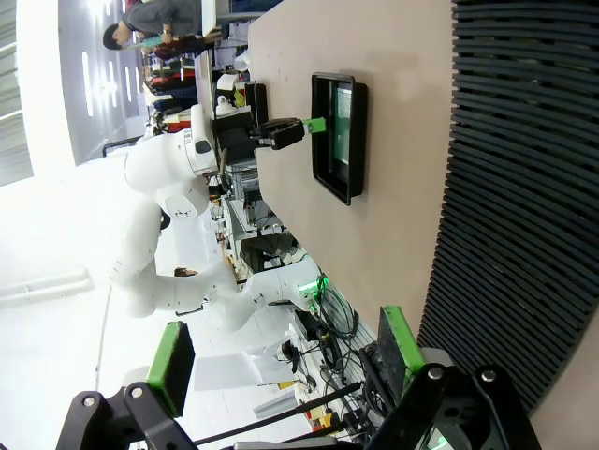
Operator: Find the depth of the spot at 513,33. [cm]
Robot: I'd estimate 18.7 cm.
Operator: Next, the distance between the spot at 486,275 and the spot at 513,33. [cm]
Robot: It comes to 21.0 cm.
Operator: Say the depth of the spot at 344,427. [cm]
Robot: About 100.5 cm.
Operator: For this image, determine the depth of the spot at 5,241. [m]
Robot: Roughly 3.222 m from the viewpoint.
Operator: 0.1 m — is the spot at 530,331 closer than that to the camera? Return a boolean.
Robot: false
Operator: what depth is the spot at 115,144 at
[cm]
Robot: Estimated at 390.5 cm.
